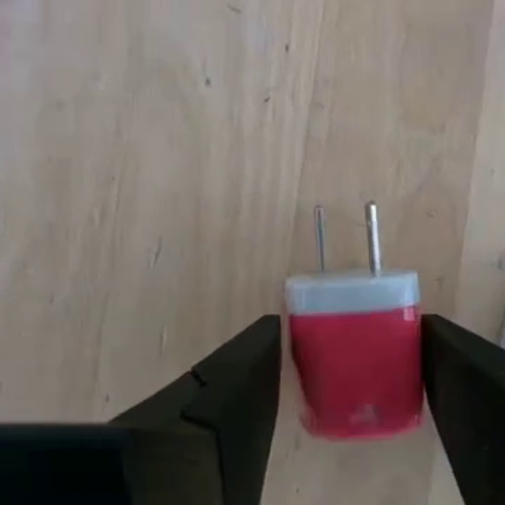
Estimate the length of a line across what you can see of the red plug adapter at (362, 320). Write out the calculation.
Actual size ≈ 2.8 cm
Edges: (288, 324), (419, 318)
Size in pixels = √((419 − 288)² + (324 − 318)²) = 131 px
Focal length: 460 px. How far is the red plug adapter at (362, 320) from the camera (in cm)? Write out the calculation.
Depth = focal length × actual size / size in pixels = 460 × 2.8 / 131 = 9.8 cm
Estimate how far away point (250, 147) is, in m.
0.121
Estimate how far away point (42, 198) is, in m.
0.116
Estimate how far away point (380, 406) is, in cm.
9.6
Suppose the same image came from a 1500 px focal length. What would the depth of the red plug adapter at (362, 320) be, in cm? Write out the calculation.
Depth = focal length × actual size / size in pixels = 1500 × 2.8 / 131 = 32.1 cm
